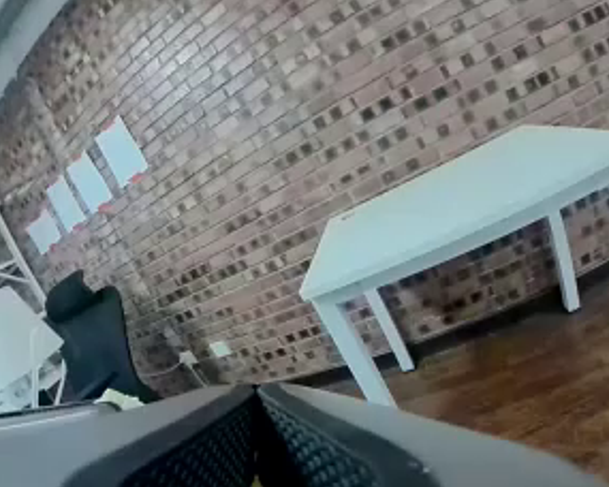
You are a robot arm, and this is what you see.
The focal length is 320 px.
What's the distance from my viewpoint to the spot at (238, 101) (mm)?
1183 millimetres.
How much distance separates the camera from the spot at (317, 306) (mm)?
758 millimetres.
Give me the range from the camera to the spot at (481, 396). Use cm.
107.2 centimetres.
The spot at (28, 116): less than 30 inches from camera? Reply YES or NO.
NO.
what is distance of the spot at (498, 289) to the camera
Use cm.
123.6 centimetres.
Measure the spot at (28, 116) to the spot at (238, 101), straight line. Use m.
1.372 metres.
